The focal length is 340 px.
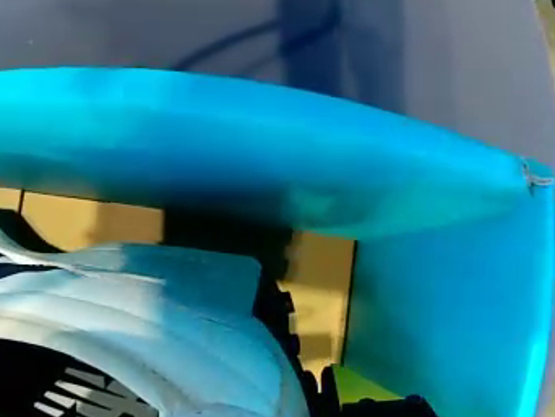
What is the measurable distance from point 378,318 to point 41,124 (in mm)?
156

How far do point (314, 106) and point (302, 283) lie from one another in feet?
0.471

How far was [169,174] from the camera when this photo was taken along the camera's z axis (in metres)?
0.108

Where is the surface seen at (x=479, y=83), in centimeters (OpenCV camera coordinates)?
(16.9, -11.1, 24.3)

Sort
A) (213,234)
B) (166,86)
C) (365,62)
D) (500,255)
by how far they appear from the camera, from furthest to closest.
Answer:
(365,62) > (213,234) > (500,255) > (166,86)

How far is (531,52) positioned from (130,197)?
0.394 m

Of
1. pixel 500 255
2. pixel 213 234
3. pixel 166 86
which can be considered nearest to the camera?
pixel 166 86

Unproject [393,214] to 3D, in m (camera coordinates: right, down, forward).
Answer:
(0.042, 0.002, 0.121)

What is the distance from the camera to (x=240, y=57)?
0.697 feet

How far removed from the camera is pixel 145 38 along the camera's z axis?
8.07 inches

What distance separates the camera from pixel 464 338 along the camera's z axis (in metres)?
0.090

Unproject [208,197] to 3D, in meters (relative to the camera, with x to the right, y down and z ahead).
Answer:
(-0.028, -0.005, 0.140)

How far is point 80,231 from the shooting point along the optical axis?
0.179 metres

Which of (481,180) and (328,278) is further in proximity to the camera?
(328,278)

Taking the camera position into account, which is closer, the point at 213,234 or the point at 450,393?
the point at 450,393

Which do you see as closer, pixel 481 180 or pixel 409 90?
pixel 481 180

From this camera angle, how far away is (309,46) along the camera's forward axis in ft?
0.725

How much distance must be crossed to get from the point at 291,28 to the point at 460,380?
9.13 inches

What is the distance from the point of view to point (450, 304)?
0.333 feet

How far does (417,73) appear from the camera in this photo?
0.762 feet

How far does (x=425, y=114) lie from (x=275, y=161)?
0.189 metres

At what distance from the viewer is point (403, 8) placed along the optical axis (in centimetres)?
24.1

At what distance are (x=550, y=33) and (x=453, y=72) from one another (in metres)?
2.078
